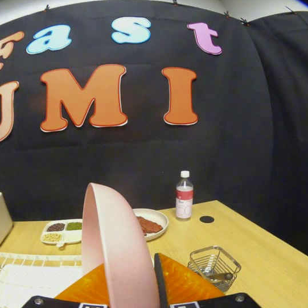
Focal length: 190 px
What's the z-distance of the wooden table located at (269, 262) from the camera? No need to be exact. Write numbers in words. Three hundred seventeen millimetres.
what's the real distance the spot at pixel (194, 278) to the pink plate located at (118, 251)
No need to be exact. Write numbers in words. Fifty-one millimetres.
Give me the depth of the pink plate located at (118, 251). No need to be exact. Write numbers in words. Eighty-one millimetres.
Find the distance between the spot at pixel (158, 103) and the camera. No need to be exact. Write numbers in words. Seven hundred twenty-seven millimetres.
Estimate the camera's range to the spot at pixel (194, 278). No need to be exact. Write numbers in words. Eighty-five millimetres.
Is the separation between the spot at pixel (259, 130) and the camera under 600 millimetres? No.
Check whether the distance from the camera to the spot at pixel (51, 131) exceeds 1300 millimetres. No.
Need depth of the spot at pixel (145, 186) from the camera. No need to be exact. Write numbers in words. Seven hundred thirty-nine millimetres.
